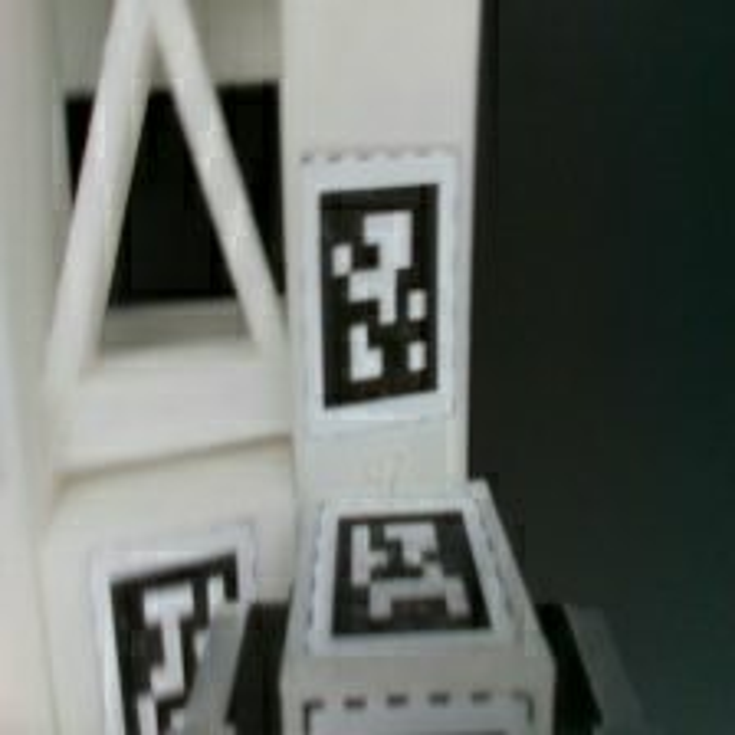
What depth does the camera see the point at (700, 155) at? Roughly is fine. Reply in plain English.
Roughly 19 centimeters from the viewpoint.
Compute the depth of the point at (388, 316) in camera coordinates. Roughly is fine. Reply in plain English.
It's roughly 9 centimeters from the lens.
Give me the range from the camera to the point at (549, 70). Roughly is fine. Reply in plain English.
Somewhere near 17 centimeters.
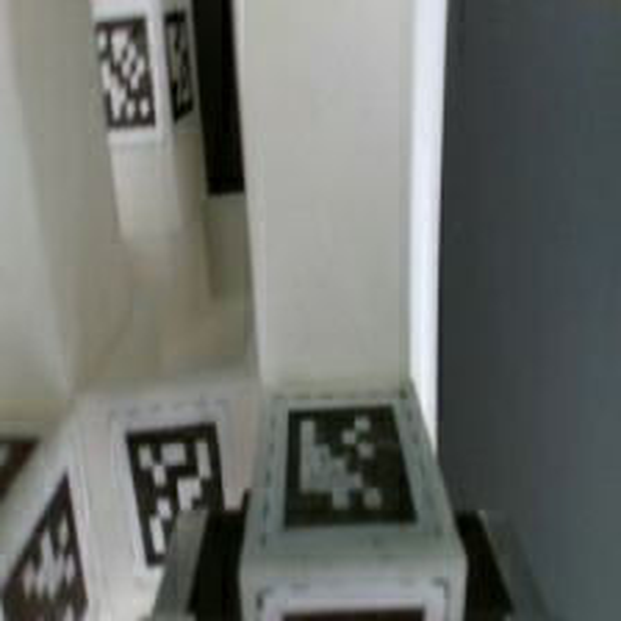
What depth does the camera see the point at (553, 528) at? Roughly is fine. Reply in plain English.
Roughly 21 centimeters from the viewpoint.
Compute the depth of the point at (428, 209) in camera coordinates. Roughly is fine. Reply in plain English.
It's roughly 15 centimeters from the lens.
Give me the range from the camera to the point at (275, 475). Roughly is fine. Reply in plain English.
Somewhere near 7 centimeters.
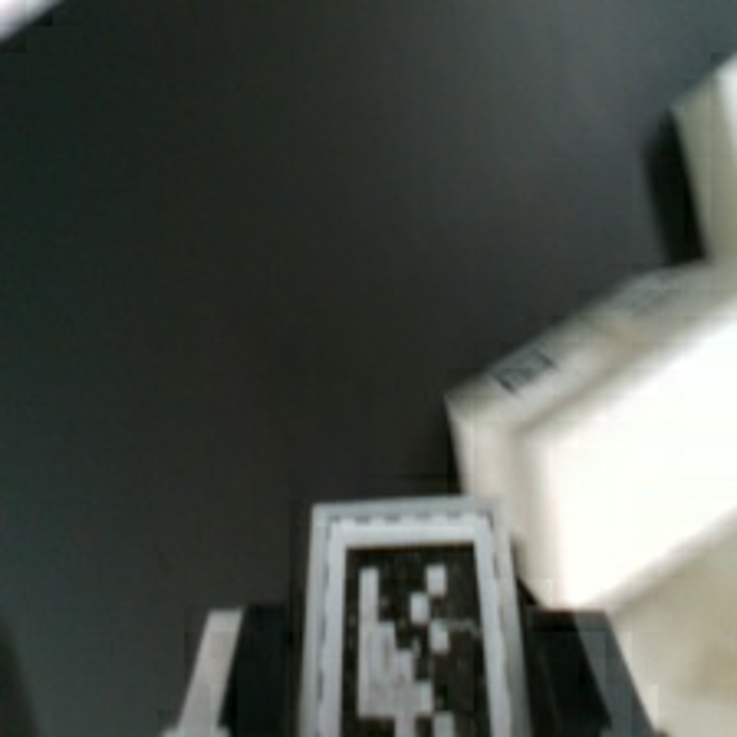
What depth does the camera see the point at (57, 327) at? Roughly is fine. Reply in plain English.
Roughly 22 centimeters from the viewpoint.
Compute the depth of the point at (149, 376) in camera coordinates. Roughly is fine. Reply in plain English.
It's roughly 22 centimeters from the lens.
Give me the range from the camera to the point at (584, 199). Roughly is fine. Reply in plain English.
Somewhere near 24 centimeters.
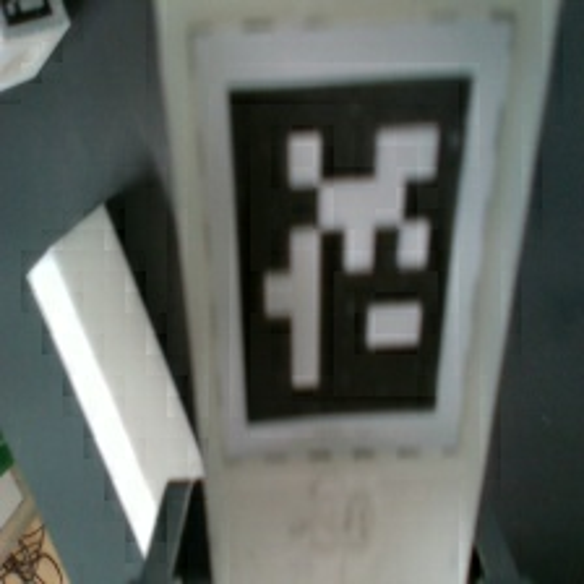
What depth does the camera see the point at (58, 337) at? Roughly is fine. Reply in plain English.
Roughly 18 centimeters from the viewpoint.
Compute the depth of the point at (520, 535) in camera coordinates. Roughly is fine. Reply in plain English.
It's roughly 16 centimeters from the lens.
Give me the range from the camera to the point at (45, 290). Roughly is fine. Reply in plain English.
Somewhere near 17 centimeters.
